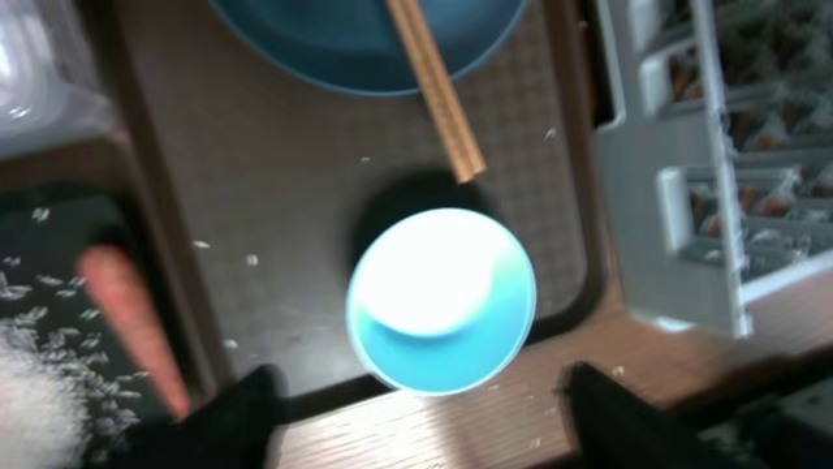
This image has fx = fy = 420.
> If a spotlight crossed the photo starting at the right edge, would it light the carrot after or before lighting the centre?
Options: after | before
after
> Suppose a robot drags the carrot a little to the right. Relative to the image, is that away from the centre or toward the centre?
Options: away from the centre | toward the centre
toward the centre
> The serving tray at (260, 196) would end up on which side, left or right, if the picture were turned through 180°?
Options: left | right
right
